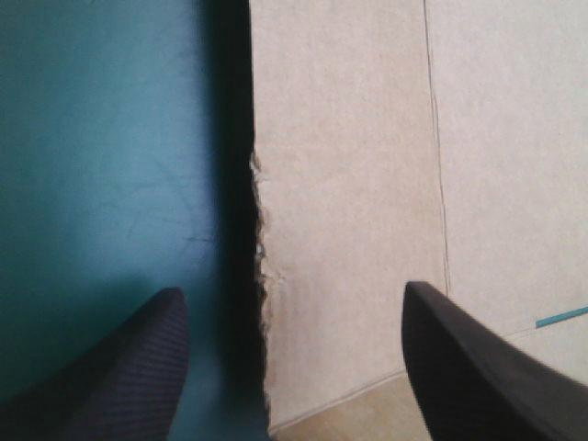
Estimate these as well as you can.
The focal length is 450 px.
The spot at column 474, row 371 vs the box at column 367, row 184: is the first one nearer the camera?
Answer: Yes.
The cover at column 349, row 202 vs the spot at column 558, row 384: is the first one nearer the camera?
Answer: No.
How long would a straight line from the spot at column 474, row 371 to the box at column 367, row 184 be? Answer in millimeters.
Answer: 98 millimeters.
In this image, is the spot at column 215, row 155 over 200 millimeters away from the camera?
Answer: No.
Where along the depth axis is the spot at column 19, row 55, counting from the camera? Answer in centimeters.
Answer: 12.1 centimeters.
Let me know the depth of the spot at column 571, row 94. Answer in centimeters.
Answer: 24.2 centimeters.
